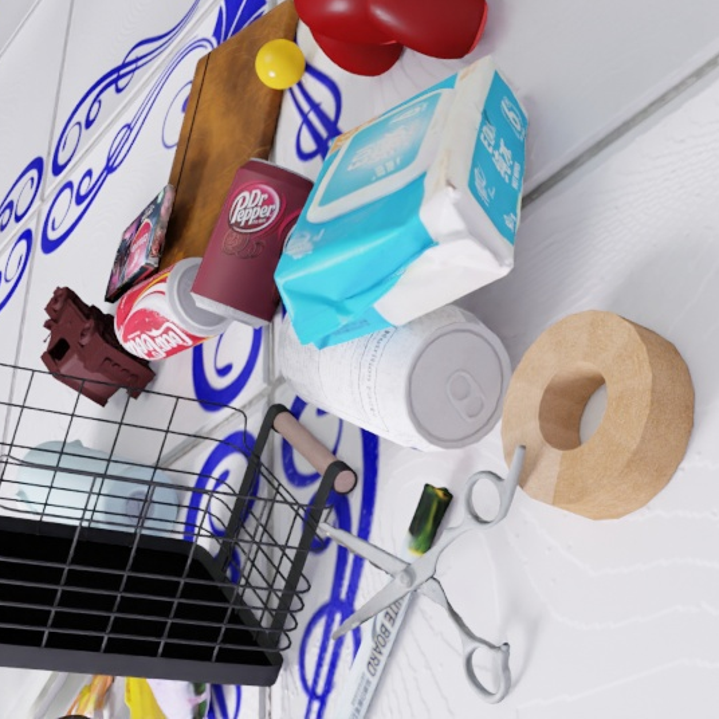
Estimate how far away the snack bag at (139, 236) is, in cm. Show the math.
Endpoints: (171, 184), (106, 301)
Real size ≈ 12.1 cm
Apparent size = √((171 - 106)² + (301 - 184)²) = 134 px
Focal length ≈ 1230 px
Depth = focal length × real size / apparent size = 1230 × 12.1 / 134 = 111.1 cm
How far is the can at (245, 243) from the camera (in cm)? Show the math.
Endpoints: (283, 167), (226, 317)
Real size ≈ 11.6 cm
Apparent size = √((283 - 226)² + (317 - 167)²) = 160 px
Depth = focal length × real size / apparent size = 1230 × 11.6 / 160 = 89.2 cm
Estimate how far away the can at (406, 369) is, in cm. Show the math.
Endpoints: (280, 375), (510, 361)
Real size ≈ 12.8 cm
Apparent size = √((510 - 280)² + (375 - 361)²) = 230 px
Depth = focal length × real size / apparent size = 1230 × 12.8 / 230 = 68.5 cm
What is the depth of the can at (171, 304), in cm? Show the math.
Endpoints: (113, 314), (198, 270)
Real size ≈ 7.5 cm
Apparent size = √((198 - 113)² + (314 - 270)²) = 96 px
Depth = focal length × real size / apparent size = 1230 × 7.5 / 96 = 96.1 cm
